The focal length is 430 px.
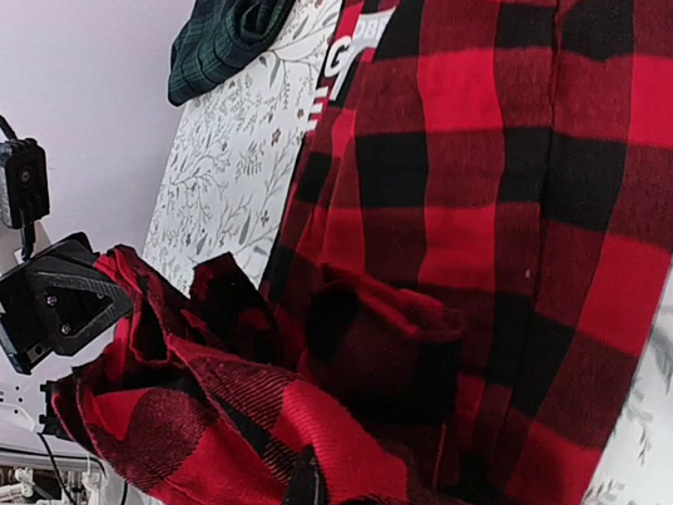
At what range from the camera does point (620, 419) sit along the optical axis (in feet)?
0.422

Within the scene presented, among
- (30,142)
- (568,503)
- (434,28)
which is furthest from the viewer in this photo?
(30,142)

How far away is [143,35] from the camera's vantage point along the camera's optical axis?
0.659 metres

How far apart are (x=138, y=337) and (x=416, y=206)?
0.135 metres

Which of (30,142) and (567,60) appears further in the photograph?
(30,142)

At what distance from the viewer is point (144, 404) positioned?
0.112 meters

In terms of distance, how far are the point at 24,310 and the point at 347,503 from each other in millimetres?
250

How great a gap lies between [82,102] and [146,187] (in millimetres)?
199

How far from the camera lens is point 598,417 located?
0.425ft

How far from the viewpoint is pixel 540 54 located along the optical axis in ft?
0.529

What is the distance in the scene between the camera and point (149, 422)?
0.108 meters

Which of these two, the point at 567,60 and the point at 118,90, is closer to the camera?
the point at 567,60

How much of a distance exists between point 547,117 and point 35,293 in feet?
0.979

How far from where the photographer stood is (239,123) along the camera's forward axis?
1.513 ft

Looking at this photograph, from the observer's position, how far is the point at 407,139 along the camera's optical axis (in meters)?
0.202

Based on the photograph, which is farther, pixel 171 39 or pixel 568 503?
pixel 171 39

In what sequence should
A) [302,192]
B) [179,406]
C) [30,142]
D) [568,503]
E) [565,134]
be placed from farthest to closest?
[302,192], [30,142], [565,134], [568,503], [179,406]

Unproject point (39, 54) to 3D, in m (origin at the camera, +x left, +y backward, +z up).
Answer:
(0.509, -0.554, 0.338)

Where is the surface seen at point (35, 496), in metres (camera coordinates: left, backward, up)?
(0.983, -1.007, -0.820)

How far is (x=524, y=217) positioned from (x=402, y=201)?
63 mm

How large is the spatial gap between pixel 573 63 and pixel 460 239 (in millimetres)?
96

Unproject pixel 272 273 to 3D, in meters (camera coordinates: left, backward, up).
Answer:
(0.046, -0.307, -0.015)

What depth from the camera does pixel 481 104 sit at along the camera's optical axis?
0.584ft
